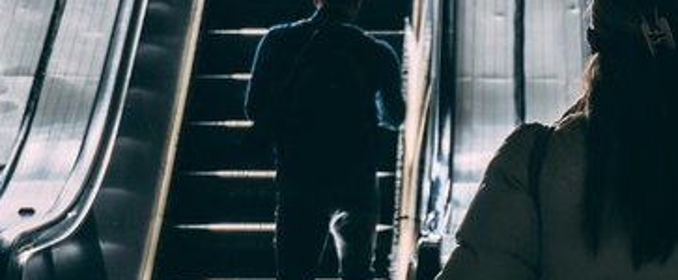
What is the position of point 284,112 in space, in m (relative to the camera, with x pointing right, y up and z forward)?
(-0.18, 0.09, 7.43)

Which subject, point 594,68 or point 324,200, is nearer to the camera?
point 594,68

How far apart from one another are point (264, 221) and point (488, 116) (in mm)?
1192

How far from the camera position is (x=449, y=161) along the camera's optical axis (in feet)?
27.5

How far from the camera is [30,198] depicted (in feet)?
24.8

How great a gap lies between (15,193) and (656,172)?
470 cm

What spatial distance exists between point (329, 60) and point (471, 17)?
2288mm

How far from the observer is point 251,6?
35.6 ft

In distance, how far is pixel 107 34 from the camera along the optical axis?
8916 millimetres

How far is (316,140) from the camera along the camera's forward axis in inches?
292

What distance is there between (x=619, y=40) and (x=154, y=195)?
604 cm

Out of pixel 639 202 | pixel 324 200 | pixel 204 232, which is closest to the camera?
pixel 639 202

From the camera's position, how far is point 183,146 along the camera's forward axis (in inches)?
384

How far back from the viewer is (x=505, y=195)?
3146 millimetres

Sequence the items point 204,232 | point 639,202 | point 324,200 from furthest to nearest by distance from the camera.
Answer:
point 204,232, point 324,200, point 639,202

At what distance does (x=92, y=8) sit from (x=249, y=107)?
183 cm

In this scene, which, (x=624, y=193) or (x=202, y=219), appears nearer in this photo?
(x=624, y=193)

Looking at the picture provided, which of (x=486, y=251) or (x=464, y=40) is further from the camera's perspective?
(x=464, y=40)

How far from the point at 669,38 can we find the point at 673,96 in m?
0.09

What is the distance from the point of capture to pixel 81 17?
9.04m

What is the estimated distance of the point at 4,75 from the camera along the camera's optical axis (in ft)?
28.9

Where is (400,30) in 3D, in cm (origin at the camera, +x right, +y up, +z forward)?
(29, 52, 1059)

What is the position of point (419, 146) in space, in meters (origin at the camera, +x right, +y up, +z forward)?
(0.33, -0.03, 9.36)
